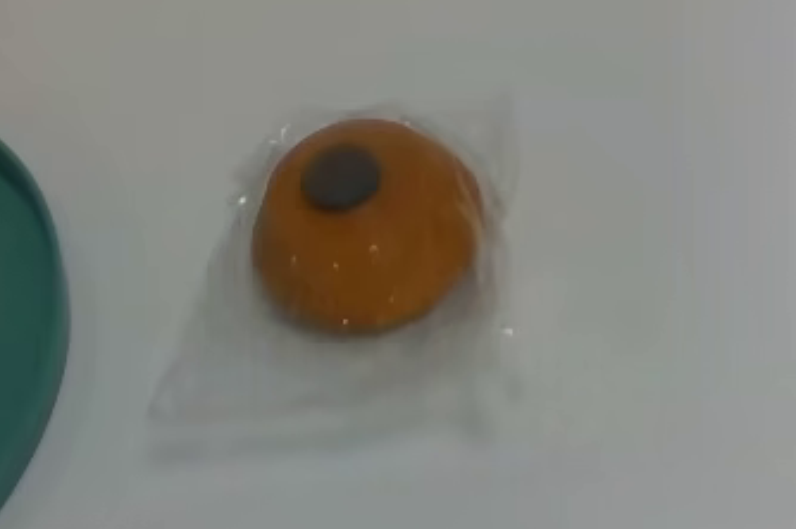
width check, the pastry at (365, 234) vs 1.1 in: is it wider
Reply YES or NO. YES
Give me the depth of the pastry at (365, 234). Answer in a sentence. The range from the camera to the pastry at (365, 234) is 0.415 m.
